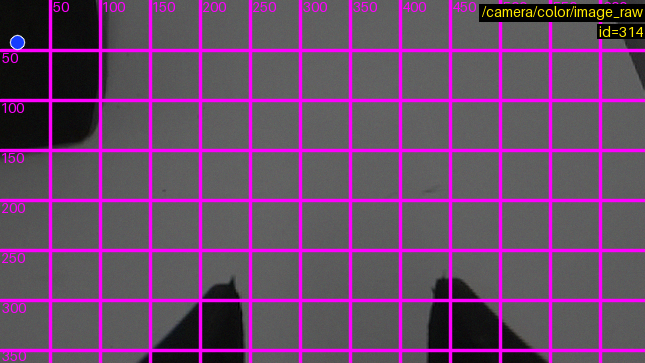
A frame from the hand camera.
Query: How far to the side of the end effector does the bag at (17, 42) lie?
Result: left: 17.4 centimetres
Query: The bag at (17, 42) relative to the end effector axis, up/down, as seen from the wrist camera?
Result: up: 1.6 centimetres
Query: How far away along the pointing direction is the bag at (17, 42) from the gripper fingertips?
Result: 25.1 centimetres
